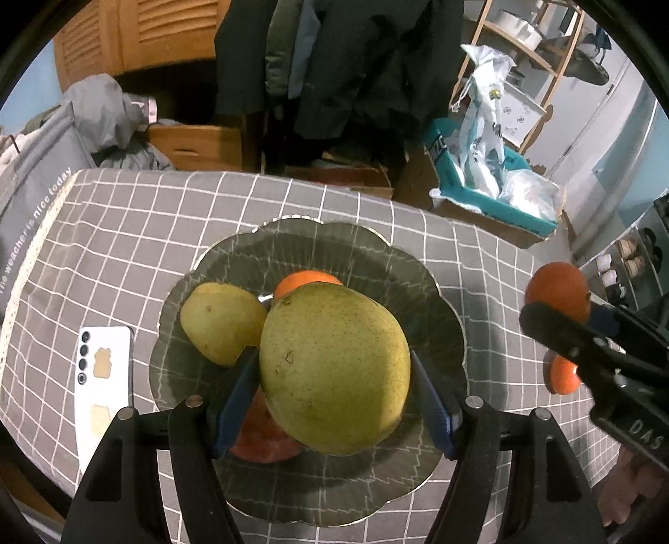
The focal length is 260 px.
The range from the camera to point column 140, row 393 is 0.17 meters.
The range from the camera to point column 374, row 479 is 0.17 meters.
The range from the camera to point column 178, row 185 is 0.24 meters.
The range from the camera to point column 193, row 373 is 0.17 meters.
The range from the camera to point column 459, row 420 is 0.06 meters.
